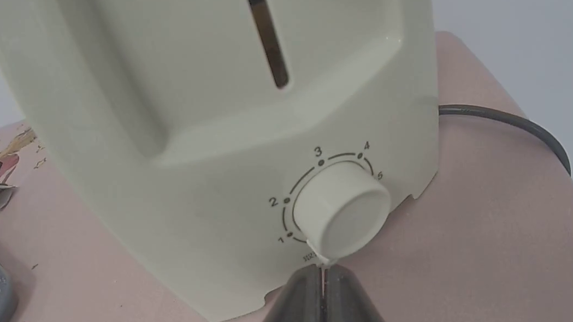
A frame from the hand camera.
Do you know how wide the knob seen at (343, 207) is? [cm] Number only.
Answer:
3
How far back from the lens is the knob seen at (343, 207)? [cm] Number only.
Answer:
8
